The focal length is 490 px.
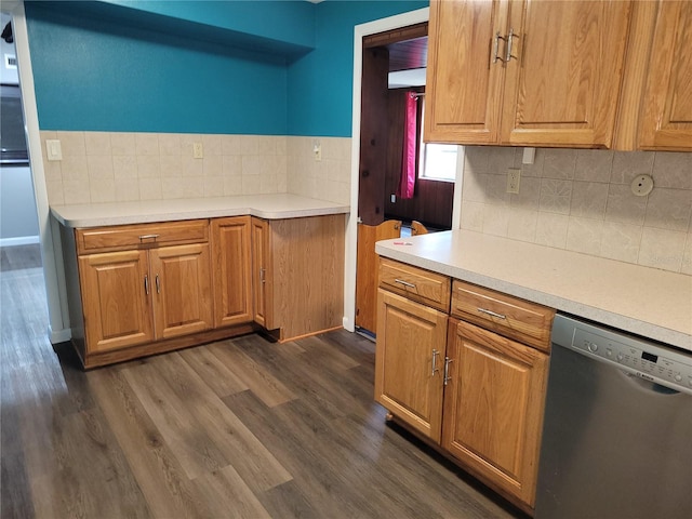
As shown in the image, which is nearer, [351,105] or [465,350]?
[465,350]

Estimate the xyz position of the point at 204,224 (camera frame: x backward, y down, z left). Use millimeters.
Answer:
(-2932, -209, 841)

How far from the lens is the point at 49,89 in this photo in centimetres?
286

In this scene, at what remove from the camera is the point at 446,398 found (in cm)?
193

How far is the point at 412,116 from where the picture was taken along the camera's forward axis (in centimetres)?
748

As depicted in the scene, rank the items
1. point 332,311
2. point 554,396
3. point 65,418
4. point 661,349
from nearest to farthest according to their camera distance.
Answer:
point 661,349, point 554,396, point 65,418, point 332,311

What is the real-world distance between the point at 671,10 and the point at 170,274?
2.57 metres

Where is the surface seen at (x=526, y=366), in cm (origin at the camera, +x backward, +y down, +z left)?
(-162, 35, -59)

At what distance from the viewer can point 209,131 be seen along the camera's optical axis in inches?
137

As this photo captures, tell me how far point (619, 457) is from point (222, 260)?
2.34 metres

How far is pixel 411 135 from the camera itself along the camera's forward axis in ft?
24.7

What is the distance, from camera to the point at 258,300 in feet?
10.5

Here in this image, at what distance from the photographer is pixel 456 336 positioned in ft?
6.06

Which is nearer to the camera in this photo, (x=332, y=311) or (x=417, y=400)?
(x=417, y=400)

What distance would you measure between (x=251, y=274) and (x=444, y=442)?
5.62 feet

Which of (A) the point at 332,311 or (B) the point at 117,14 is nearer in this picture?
(B) the point at 117,14

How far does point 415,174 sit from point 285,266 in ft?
16.8

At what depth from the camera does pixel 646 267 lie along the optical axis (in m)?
1.81

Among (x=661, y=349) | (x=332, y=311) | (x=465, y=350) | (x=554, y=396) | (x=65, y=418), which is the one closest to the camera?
(x=661, y=349)

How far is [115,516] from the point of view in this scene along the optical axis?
173 cm

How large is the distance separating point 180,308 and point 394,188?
557cm

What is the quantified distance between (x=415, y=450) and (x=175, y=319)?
5.34 ft

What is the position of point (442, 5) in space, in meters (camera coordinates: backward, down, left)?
(-2.05, -1.06, -0.40)
